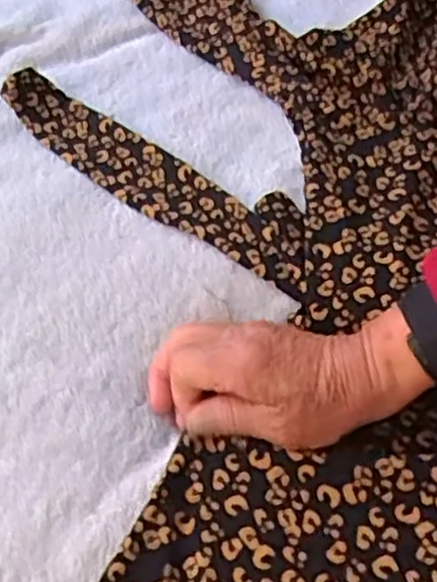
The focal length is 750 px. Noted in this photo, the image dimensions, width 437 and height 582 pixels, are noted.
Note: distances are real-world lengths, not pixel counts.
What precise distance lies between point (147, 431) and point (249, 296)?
0.106 metres

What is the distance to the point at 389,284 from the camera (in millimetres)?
466

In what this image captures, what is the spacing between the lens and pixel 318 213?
0.502 meters

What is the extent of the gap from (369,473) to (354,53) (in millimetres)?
336

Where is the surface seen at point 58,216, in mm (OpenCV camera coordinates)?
(-113, -54, 529)

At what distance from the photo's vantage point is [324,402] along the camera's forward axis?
0.411 m

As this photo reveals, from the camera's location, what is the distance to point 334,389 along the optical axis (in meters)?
0.412

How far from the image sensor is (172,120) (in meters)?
0.573

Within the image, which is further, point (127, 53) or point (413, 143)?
point (127, 53)

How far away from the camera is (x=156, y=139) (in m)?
0.561

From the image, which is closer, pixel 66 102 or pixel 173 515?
pixel 173 515

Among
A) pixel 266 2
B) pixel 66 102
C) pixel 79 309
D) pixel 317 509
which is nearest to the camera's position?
pixel 317 509

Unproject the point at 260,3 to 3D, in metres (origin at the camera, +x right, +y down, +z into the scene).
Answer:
(0.039, -0.264, 0.657)

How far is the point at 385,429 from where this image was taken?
17.12 inches

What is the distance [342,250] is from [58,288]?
18.8 cm

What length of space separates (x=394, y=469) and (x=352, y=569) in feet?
0.175

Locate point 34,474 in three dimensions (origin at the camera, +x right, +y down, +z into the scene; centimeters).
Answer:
(-10.2, 9.9, 43.7)

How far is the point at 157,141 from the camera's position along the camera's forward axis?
1.835 feet

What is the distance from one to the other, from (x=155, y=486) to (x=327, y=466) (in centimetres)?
9.5

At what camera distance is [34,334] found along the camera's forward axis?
0.483 metres

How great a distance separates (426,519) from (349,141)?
26.2cm

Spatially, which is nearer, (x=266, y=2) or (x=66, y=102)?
(x=66, y=102)

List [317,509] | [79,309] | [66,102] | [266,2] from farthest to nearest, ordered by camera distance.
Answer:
1. [266,2]
2. [66,102]
3. [79,309]
4. [317,509]
